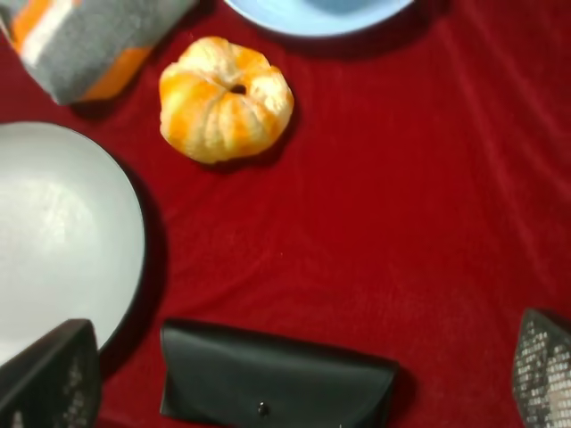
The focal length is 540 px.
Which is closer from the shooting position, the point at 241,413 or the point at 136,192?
the point at 241,413

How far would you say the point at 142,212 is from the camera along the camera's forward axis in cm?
44.8

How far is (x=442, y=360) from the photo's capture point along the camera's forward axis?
40.8 cm

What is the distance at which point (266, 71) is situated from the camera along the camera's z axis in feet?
1.485

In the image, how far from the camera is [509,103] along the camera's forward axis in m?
0.439

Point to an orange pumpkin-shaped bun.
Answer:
(227, 99)

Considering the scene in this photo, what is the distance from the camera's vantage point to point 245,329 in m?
0.428

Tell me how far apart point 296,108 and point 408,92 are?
9.3cm

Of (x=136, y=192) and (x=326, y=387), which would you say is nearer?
(x=326, y=387)

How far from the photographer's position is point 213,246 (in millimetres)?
447

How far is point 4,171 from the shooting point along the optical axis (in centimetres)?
47.3

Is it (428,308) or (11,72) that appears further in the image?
(11,72)

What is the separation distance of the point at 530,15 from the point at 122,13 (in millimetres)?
335

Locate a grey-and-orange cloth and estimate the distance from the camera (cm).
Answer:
(85, 40), 44.5 cm

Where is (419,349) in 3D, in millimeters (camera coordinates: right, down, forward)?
(99, 101, 412)

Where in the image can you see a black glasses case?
(277, 386)

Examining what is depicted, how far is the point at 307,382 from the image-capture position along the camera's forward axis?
0.381 m

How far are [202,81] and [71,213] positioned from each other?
0.518ft

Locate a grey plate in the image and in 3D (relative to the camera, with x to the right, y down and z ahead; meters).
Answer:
(53,242), at (-0.195, 0.023, 0.458)

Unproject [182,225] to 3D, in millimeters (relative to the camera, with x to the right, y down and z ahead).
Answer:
(-88, 9, 454)

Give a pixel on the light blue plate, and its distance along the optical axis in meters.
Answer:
(312, 13), 0.467 meters

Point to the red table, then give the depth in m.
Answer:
[401, 205], 0.434 m

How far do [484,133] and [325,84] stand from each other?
13.6 centimetres
